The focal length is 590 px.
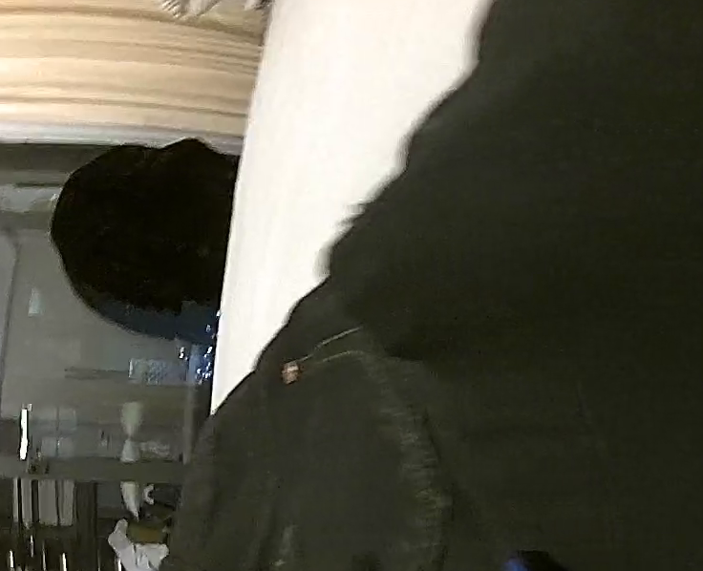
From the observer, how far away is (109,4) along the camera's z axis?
2.095 meters

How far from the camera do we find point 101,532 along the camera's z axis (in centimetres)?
271.9

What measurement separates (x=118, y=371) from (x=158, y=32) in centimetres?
137.0

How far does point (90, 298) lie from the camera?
189.3cm

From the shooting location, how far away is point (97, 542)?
270.1 centimetres

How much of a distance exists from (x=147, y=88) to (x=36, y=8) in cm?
70.1

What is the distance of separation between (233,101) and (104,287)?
0.827 meters

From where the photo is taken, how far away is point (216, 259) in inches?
71.63

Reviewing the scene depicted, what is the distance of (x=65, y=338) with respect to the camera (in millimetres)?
2211

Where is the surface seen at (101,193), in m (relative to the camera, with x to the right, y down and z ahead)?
(-0.780, -0.316, 1.714)

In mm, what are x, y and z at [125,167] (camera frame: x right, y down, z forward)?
(-710, -393, 1735)

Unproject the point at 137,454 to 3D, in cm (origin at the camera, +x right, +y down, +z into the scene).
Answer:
(-92.0, 66.5, 228.6)

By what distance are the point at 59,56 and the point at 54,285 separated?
91.8 centimetres

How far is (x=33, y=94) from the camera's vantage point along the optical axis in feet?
6.382

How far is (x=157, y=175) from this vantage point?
1.756 m

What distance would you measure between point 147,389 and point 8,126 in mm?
1236

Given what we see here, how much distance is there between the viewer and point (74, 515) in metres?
2.709
